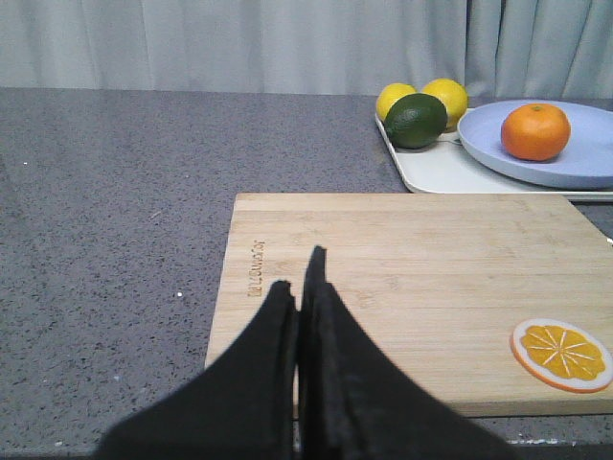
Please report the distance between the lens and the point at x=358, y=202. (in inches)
Maybe 17.8 inches.

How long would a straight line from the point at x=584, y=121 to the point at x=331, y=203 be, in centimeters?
Roughly 41.2 centimeters in a straight line.

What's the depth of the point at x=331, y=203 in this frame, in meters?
About 0.448 meters from the camera.

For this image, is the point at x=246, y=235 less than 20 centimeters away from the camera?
no

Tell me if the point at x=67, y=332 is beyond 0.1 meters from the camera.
yes

